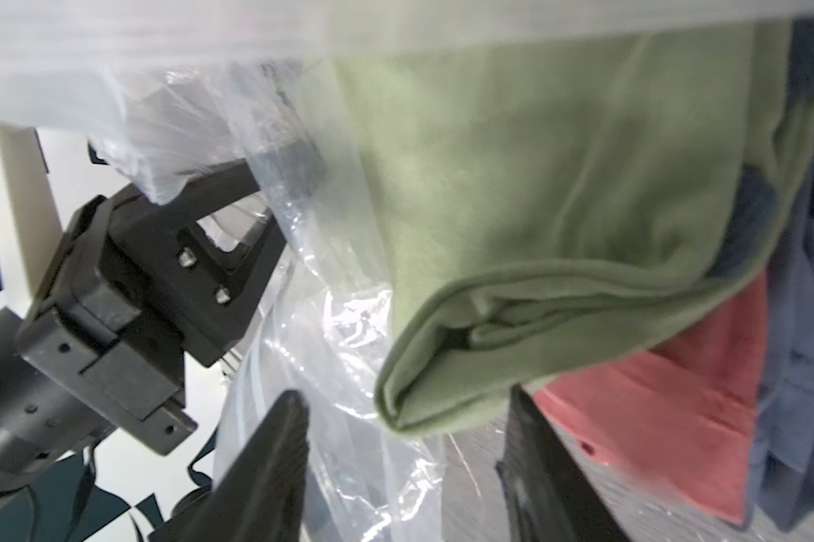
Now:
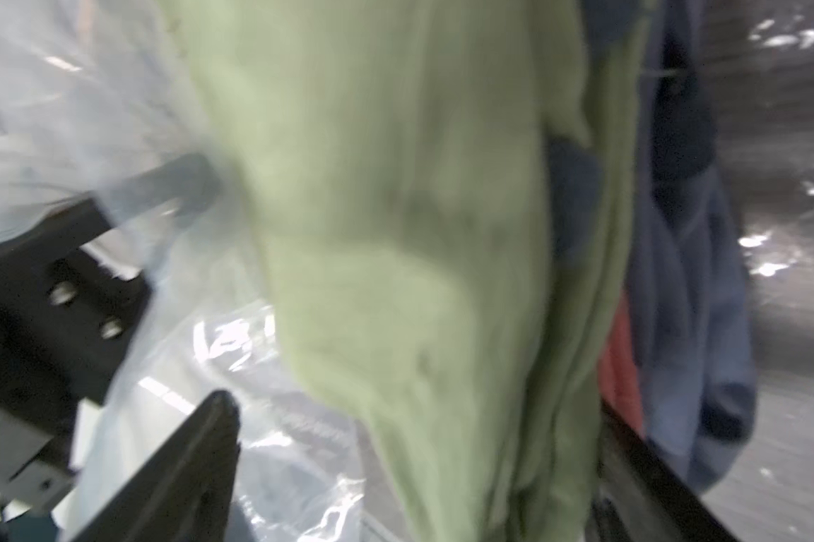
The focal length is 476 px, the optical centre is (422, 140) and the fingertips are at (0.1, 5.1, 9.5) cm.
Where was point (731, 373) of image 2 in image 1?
out of view
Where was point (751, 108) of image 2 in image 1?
out of view
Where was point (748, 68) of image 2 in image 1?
out of view
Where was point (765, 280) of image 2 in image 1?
out of view
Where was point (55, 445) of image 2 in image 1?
[178, 395]
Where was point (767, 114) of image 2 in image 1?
out of view
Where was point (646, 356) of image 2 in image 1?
[780, 377]
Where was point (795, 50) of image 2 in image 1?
out of view
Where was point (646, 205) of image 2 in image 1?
[803, 238]
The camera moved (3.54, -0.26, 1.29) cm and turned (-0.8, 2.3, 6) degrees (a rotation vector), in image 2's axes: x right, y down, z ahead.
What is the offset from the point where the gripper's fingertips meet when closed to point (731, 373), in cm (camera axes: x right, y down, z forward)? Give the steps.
Same point in image 1: out of view, so can't triangulate
Depth ≈ 10.8 cm
Right of the camera ≈ 7.1 cm
Down from the camera ≈ 4.9 cm
Offset = (right, down, depth) - fingertips = (7.1, 4.9, 10.8) - (0.1, 5.1, 9.5) = (7.0, -0.2, 1.3) cm
Would the fingertips close on that exact spot? no
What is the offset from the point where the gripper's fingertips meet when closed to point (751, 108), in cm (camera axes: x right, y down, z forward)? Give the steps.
Same point in image 1: out of view, so can't triangulate
Depth ≈ 10.0 cm
Right of the camera = (x - centre x) * depth / focal length = (751 - 422) * 10.0 / 476 = 6.9 cm
Down from the camera = (y - centre y) * depth / focal length = (108 - 140) * 10.0 / 476 = -0.7 cm
Offset = (right, down, depth) - fingertips = (6.9, -0.7, 10.0) - (0.1, 5.1, 9.5) = (6.8, -5.8, 0.5) cm
Would the fingertips close on that exact spot? no
